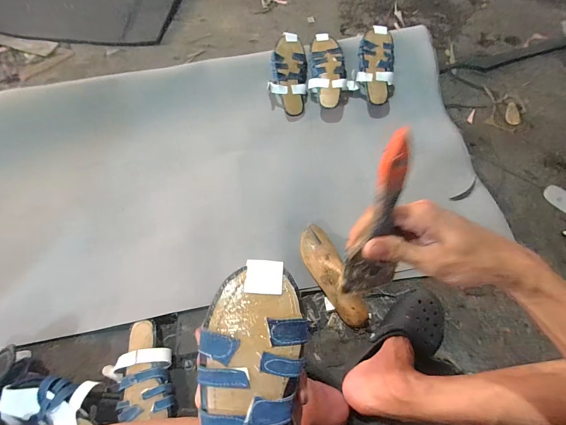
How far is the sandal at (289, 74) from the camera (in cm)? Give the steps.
Opposite edges: (290, 32), (288, 116)
Real span ≈ 24.5 cm
Apparent span = √((290 - 288)² + (116 - 32)²) = 84 px
Focal length ≈ 270 px
Distance = focal length × real span / apparent span = 270 × 24.5 / 84 = 78.8 cm
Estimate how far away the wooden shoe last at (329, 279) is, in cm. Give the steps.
Opposite edges: (304, 229), (361, 328)
Real span ≈ 25.2 cm
Apparent span = √((361 - 304)² + (328 - 229)²) = 114 px
Distance = focal length × real span / apparent span = 270 × 25.2 / 114 = 59.7 cm
